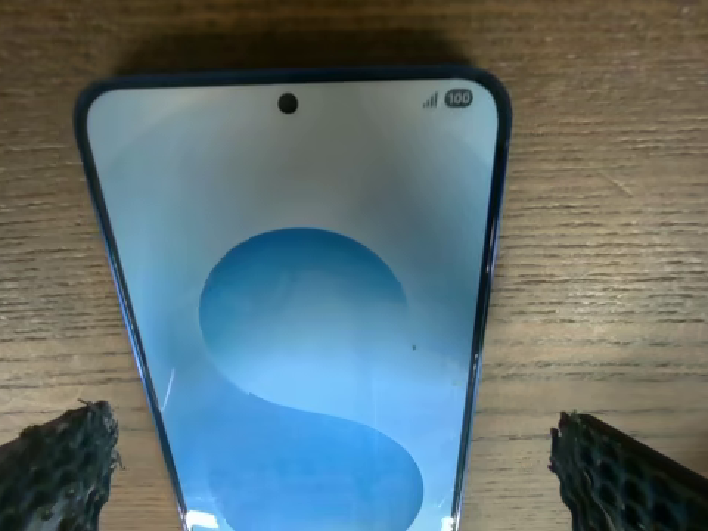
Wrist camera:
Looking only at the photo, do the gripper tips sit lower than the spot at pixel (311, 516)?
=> No.
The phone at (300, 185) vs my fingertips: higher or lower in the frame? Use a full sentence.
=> In the frame, the phone at (300, 185) appears higher than the fingertips.
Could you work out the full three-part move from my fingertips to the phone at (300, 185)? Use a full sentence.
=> Your fingertips get to the phone if you move the hand 0.3 in to the left, 1.9 in up and 0.6 in forward.
